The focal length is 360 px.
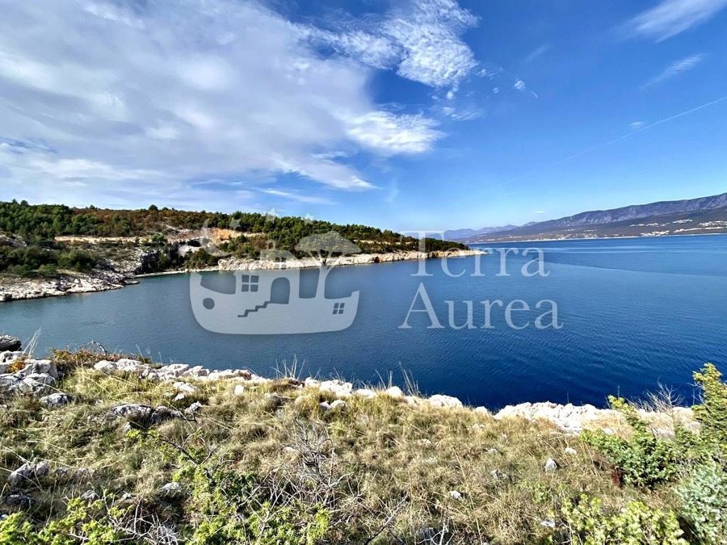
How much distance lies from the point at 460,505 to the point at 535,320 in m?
19.9

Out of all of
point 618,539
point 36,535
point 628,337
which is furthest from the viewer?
point 628,337

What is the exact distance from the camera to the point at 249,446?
4.68 meters

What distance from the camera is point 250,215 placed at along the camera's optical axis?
7669cm

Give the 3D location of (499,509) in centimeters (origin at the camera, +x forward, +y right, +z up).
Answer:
(369, 142, -247)

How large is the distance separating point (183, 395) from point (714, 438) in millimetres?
7311

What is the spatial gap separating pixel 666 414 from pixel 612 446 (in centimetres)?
420

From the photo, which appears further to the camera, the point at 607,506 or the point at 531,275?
the point at 531,275

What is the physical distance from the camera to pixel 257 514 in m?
2.60

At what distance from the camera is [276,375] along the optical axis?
13.2 m

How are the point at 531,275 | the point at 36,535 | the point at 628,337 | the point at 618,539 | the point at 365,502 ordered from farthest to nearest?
the point at 531,275 → the point at 628,337 → the point at 365,502 → the point at 618,539 → the point at 36,535

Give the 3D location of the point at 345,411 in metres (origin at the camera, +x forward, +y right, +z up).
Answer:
(6.61, -0.33, -2.58)

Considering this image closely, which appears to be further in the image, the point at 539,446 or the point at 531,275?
the point at 531,275

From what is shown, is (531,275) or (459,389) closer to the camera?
(459,389)

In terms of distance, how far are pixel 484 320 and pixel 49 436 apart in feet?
70.0

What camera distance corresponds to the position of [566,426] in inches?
296

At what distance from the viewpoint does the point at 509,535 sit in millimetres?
3326

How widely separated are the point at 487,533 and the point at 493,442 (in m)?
2.79

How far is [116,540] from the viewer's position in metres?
2.10

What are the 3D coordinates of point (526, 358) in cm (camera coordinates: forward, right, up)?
(1568, 723, -385)

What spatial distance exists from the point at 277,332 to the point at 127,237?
158 ft

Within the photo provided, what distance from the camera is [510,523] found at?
3.48 m

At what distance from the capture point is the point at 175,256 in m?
57.3
